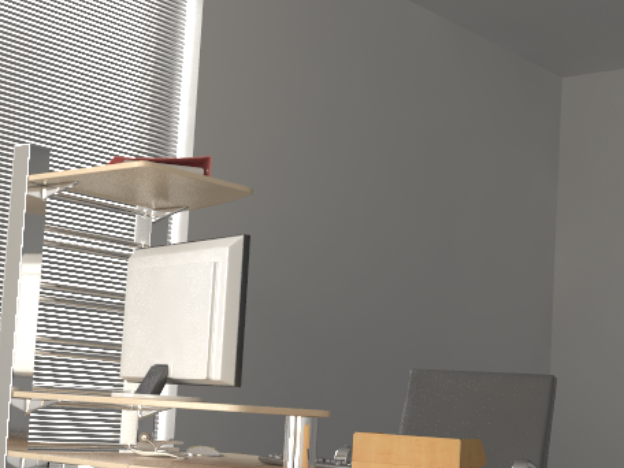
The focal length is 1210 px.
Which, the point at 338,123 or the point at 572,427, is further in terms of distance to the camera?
the point at 572,427

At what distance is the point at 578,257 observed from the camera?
7.28 meters

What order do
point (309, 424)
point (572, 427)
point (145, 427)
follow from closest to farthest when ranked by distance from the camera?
point (309, 424), point (145, 427), point (572, 427)

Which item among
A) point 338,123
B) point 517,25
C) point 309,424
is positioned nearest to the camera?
point 309,424

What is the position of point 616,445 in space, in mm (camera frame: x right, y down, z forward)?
(1729, 1205, 6945)

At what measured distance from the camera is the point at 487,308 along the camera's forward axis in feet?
22.2

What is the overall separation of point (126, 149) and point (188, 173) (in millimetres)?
1782

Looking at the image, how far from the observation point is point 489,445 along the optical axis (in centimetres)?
382

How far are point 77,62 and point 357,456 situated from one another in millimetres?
2598

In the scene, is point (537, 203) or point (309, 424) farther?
point (537, 203)

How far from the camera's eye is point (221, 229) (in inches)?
202

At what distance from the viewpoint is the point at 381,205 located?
6.02 m

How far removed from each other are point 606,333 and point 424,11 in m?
2.17

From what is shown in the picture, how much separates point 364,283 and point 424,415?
1.96 m

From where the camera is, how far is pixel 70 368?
4.54 metres

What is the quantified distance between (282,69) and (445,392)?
2.04m

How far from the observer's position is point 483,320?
6.72 m

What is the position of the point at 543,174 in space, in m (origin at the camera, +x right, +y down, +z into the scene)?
(1.37, -0.35, 7.31)

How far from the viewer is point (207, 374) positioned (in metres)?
2.95

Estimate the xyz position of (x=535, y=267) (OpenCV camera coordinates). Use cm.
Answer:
(131, 20, 719)

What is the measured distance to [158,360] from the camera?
3125 millimetres

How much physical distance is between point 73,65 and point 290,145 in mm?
1220

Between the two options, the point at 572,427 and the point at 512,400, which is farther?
the point at 572,427
